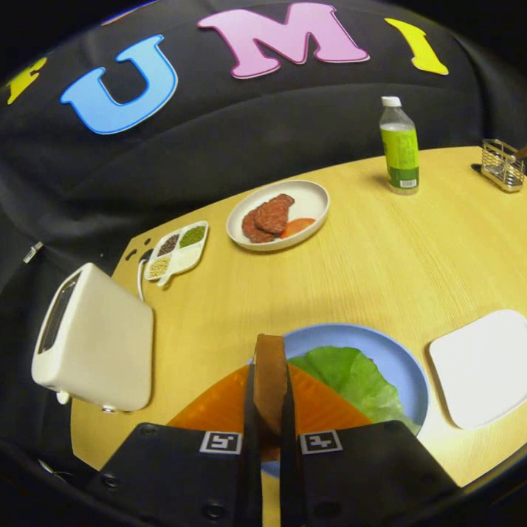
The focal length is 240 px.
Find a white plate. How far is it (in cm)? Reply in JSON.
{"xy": [310, 194], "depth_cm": 46.1}
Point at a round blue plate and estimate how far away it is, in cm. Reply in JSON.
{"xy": [339, 334], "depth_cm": 25.6}
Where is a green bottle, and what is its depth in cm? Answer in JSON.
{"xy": [398, 130], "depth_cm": 27.8}
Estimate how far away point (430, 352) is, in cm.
21.4
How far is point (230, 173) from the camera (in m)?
0.585
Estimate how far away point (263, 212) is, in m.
0.440
